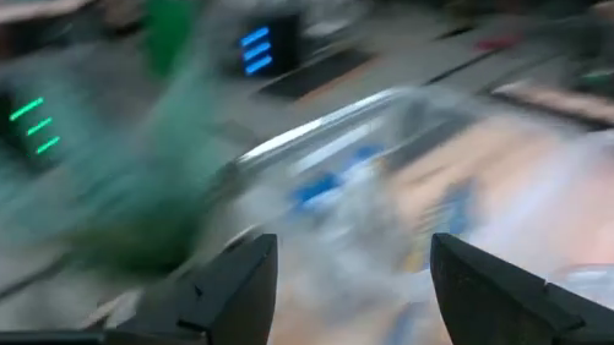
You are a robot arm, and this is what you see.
Q1. How far is pixel <526, 136> from where the picture was taken?
[A] 67.4 cm
[B] 30.9 cm
[C] 146.8 cm
[D] 319.7 cm
A1. A

Q2. What's the difference between how far pixel <260, 55> is and how far pixel <521, 148> is from the camera?
[A] 152.4 cm
[B] 293.3 cm
A2. B

Q3. What's the distance to pixel <394, 339> from the camera position?
[A] 15.8 cm
[B] 34.6 cm
A3. B

Q4. is pixel <547, 26> more distant from the lens than pixel <451, 109>
[A] No
[B] Yes
A4. B

Q5. How far back from the lens is pixel <367, 223>?
[A] 70.6 cm
[B] 18.2 cm
[C] 139.1 cm
[D] 35.8 cm
A5. D

Q6. Q: distance between pixel <367, 223> and pixel <526, 136>?
[A] 30.0 cm
[B] 72.2 cm
[C] 46.6 cm
[D] 111.8 cm
A6. C

